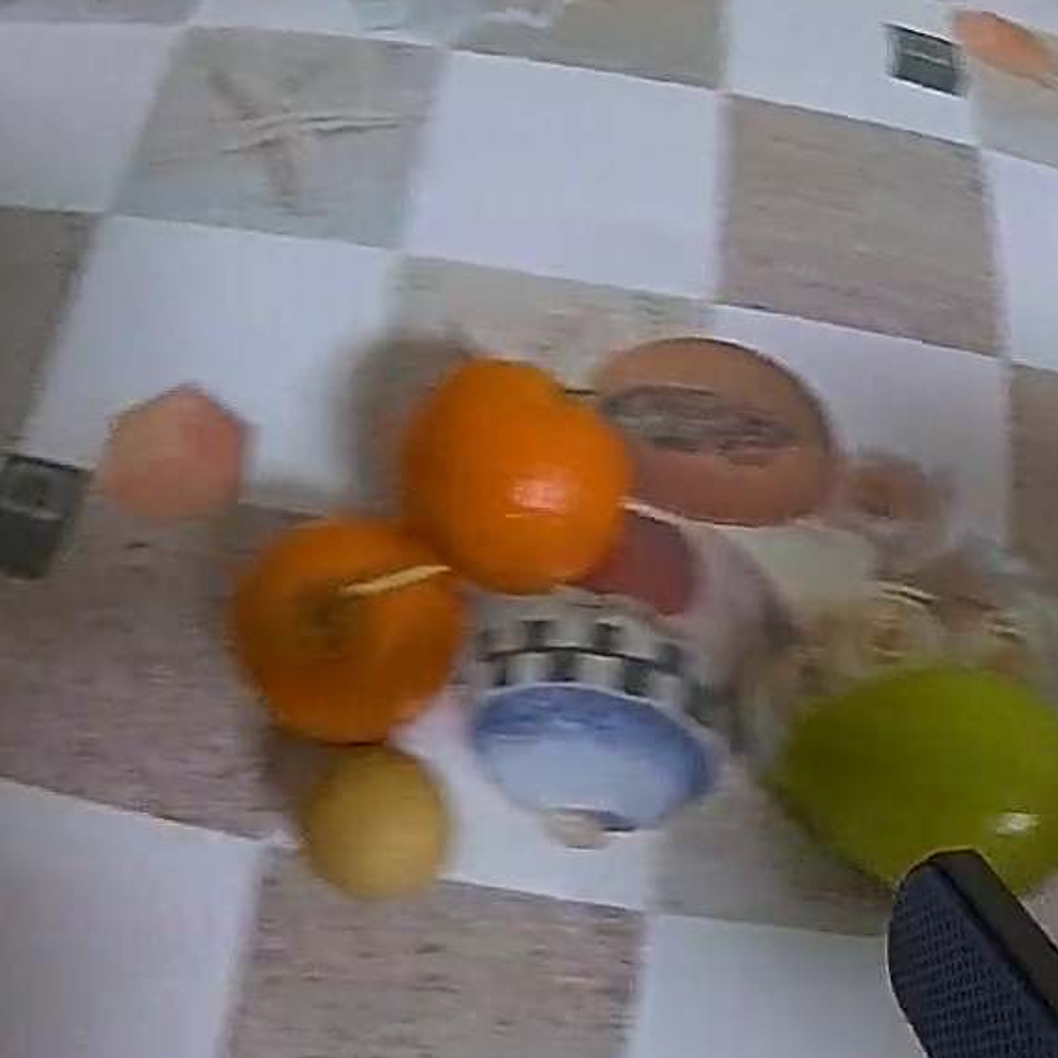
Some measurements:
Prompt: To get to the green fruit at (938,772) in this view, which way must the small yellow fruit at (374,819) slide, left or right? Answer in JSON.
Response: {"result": "right"}

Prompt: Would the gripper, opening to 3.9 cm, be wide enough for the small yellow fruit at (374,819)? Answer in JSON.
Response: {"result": true}

